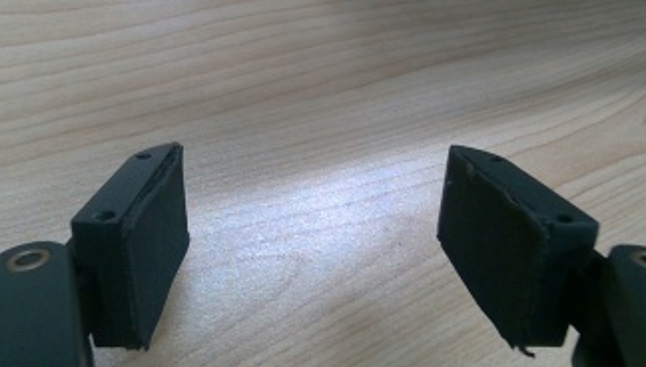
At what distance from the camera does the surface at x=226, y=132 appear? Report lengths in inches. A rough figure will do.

around 5 in

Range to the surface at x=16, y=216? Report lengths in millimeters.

around 107 mm

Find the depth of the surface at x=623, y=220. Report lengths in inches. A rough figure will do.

around 7 in

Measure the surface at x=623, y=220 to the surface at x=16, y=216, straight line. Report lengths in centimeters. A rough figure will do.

around 20 cm

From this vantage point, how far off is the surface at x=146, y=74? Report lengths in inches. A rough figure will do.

around 6 in

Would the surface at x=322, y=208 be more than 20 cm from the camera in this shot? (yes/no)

no

